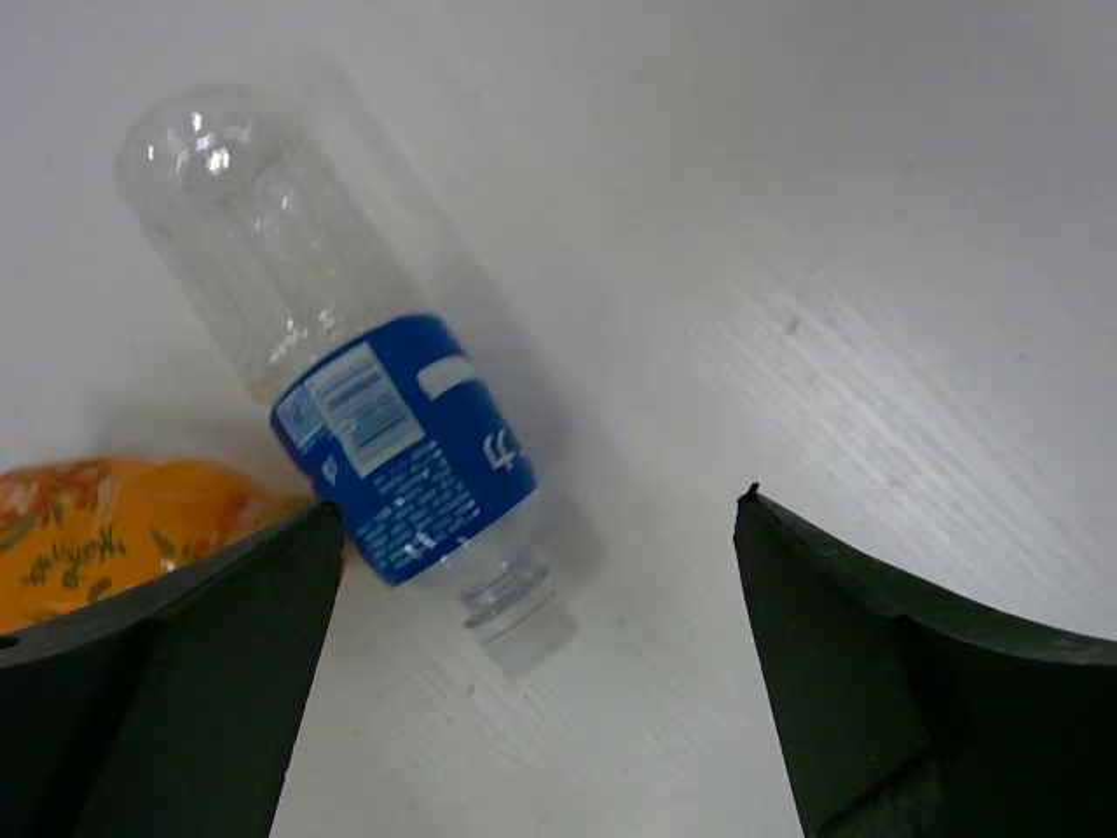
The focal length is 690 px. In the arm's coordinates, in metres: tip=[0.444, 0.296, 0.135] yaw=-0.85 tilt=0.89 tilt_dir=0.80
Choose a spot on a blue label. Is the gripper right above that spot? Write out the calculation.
Blue label: at (393, 426)
Going straight down, the gripper lands at: (578, 480)
Offset right in the picture ≈ -0.047 m
Offset up in the picture ≈ 0.020 m
Picture right, in the arm's axes = (cos(yaw), sin(yaw)) = (cos(-0.85), sin(-0.85)) = (0.660, -0.751)
Picture up, in the arm's axes = (-sin(yaw), cos(yaw)) = (0.751, 0.660)
Move = offset right × picture right + offset up × picture up = -0.047 × (0.660, -0.751) + 0.020 × (0.751, 0.660) = (-0.016, 0.048) m
Target = tip + move = (0.444, 0.296) + (-0.016, 0.048) = (0.428, 0.344) m
Length of the move = √((-0.016)² + 0.048²) = 0.051 m
Lined up (within 0.02 m)? 0.051 ≥ 0.02, so no
